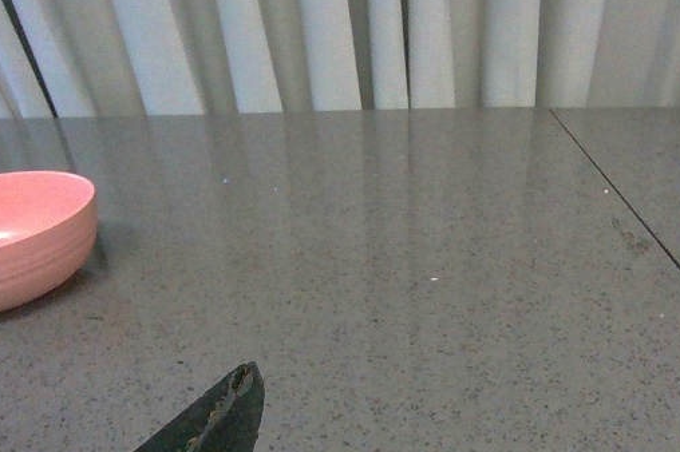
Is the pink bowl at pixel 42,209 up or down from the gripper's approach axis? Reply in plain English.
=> Shift down.
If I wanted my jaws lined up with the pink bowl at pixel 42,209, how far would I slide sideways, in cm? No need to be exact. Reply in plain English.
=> 28 centimetres to the left, approximately.
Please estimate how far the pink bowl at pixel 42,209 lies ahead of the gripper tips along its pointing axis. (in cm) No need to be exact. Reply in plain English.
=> I'd say 27 centimetres.
